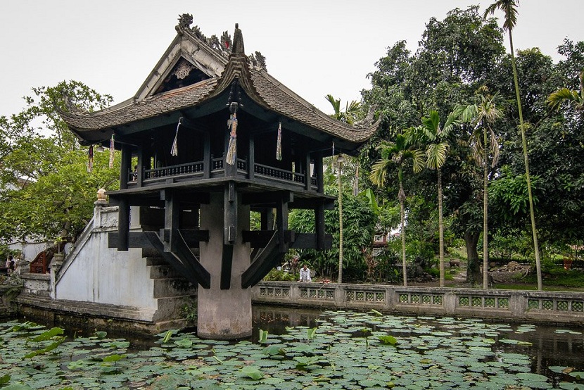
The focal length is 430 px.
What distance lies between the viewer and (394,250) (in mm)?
23141

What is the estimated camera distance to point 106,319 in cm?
1191

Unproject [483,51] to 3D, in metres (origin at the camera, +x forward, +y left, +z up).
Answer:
(18.56, -8.25, 6.19)

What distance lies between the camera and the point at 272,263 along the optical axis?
9938 millimetres

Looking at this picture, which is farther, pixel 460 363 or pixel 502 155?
pixel 502 155

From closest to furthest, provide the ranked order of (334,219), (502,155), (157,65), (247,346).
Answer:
1. (247,346)
2. (157,65)
3. (502,155)
4. (334,219)

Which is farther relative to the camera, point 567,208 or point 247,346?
point 567,208

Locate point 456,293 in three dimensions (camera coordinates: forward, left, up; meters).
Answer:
(12.61, -4.82, -2.89)

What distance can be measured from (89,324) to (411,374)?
9426 millimetres

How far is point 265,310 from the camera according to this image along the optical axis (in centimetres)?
1480

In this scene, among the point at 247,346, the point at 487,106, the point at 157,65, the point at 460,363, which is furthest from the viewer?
the point at 487,106

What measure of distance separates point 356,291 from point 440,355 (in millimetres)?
6380

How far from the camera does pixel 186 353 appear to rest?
8359 mm

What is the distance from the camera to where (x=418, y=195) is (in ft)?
66.2

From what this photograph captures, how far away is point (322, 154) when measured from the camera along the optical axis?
11.8 meters

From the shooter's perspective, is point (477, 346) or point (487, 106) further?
point (487, 106)

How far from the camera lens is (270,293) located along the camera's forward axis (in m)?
16.2

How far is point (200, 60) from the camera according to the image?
33.1 feet

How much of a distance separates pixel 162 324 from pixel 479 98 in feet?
46.7

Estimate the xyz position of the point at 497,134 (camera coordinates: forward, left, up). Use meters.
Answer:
(17.62, -8.38, 2.49)

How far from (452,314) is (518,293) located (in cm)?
187

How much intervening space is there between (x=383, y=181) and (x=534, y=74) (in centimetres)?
781

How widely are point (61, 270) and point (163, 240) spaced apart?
6.73 meters
